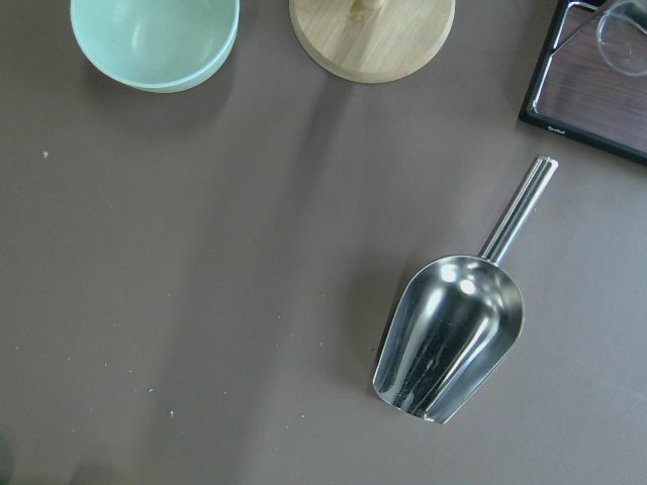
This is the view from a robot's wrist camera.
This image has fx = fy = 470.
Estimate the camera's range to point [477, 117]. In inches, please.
~16.7in
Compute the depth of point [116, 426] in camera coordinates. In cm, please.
~40.3cm
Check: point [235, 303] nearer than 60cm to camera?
yes
